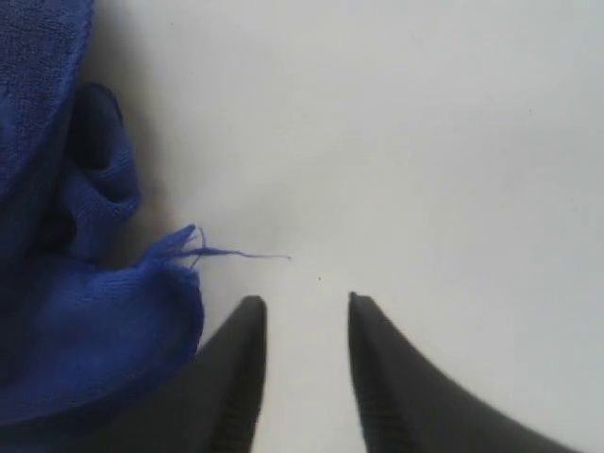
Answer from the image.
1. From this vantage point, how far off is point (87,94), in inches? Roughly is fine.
7
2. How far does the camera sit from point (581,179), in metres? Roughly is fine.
0.20
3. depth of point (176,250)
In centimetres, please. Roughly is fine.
18
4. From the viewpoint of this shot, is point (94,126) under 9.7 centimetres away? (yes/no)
No.
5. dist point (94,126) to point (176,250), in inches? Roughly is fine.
2
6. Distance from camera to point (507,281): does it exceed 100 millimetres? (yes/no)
Yes.
